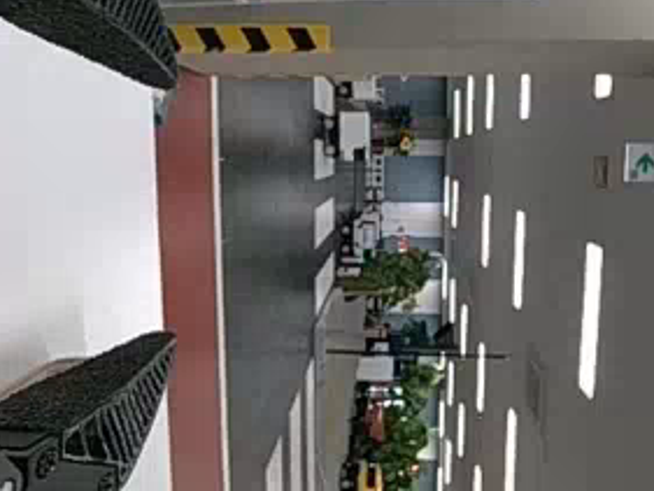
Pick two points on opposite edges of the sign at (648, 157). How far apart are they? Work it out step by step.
Actual size ~ 22.9 cm
Edges: (648, 143), (648, 182)
Size in pixels = 182 - 143 = 39 px
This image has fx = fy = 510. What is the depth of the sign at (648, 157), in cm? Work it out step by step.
Depth = focal length * actual size / size in pixels = 510 * 22.9 / 39 = 299.5 cm
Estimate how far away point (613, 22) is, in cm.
195.7
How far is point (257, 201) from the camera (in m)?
4.04
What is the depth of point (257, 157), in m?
4.03
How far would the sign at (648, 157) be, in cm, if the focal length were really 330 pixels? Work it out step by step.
Depth = focal length * actual size / size in pixels = 330 * 22.9 / 39 = 193.8 cm
